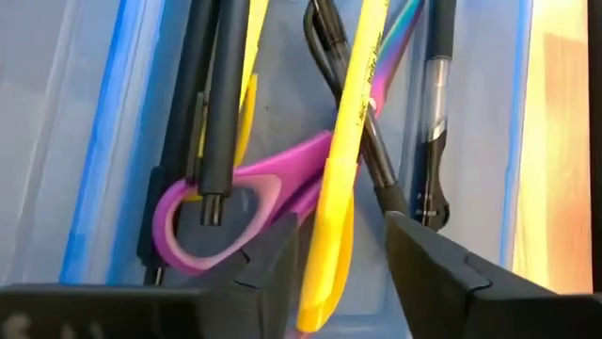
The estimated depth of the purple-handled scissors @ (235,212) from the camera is five inches.
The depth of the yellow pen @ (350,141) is four inches.
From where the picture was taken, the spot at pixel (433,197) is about five inches away.
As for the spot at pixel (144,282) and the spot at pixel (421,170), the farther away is the spot at pixel (421,170).
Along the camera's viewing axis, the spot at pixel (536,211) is seven inches out.
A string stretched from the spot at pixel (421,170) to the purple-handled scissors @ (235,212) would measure three inches.
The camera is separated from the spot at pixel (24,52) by four inches.
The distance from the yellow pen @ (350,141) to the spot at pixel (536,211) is six inches.
